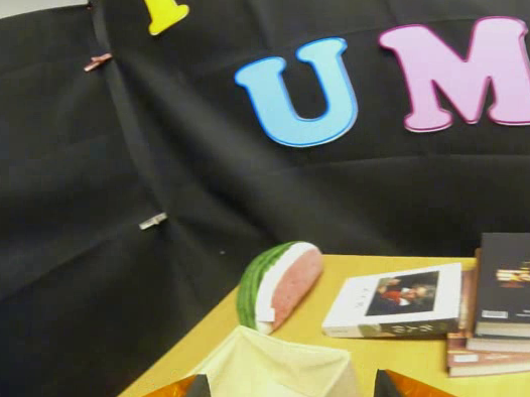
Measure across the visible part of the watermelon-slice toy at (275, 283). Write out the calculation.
Actual size: about 15.2 cm
Opposite edges: (249, 263), (300, 302)
Apparent size = sqrt((300 - 249)^2 + (302 - 263)^2) = 64 px
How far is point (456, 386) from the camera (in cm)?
43.8
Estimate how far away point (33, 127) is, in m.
0.791
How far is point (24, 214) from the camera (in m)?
0.781
